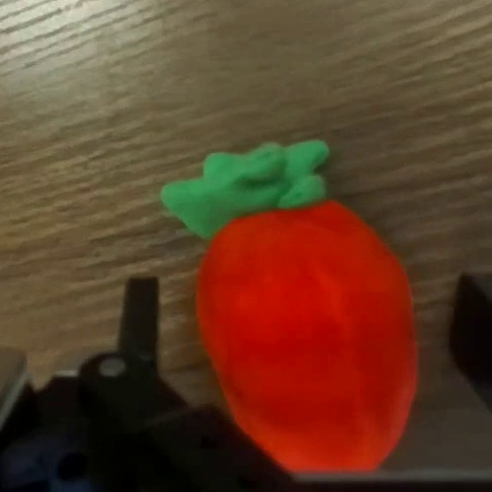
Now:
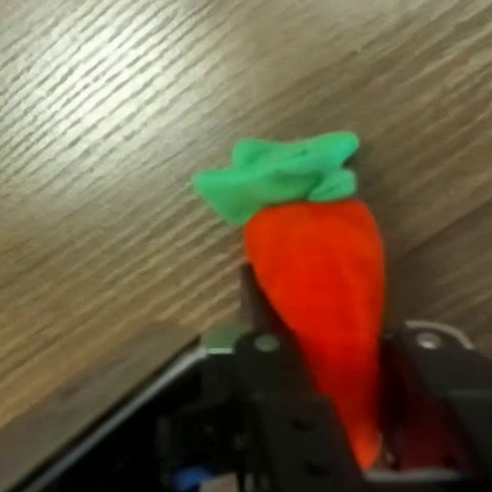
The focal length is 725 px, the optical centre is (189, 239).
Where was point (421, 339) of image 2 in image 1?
on the gripper
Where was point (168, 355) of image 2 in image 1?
on the gripper
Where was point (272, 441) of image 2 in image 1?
on the gripper
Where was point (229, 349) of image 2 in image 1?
on the gripper
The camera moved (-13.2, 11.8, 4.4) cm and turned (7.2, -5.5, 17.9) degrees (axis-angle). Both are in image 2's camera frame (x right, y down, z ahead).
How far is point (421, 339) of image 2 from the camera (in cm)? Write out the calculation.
In image 1: it moves with the camera, so can't triangulate
Depth: about 13.3 cm
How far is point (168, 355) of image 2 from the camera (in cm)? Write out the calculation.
In image 1: it moves with the camera, so can't triangulate
Depth: about 12.5 cm
